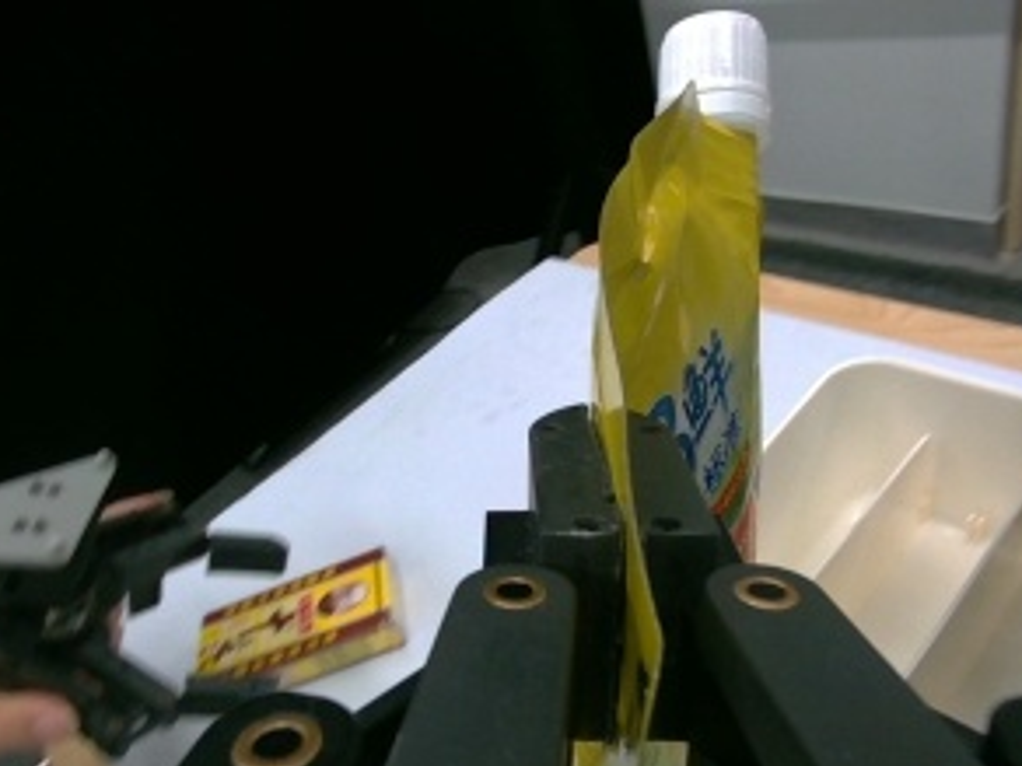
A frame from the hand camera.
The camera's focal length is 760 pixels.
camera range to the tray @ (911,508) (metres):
0.35
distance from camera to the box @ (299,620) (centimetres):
43
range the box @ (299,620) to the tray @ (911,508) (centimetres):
33
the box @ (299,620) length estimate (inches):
5
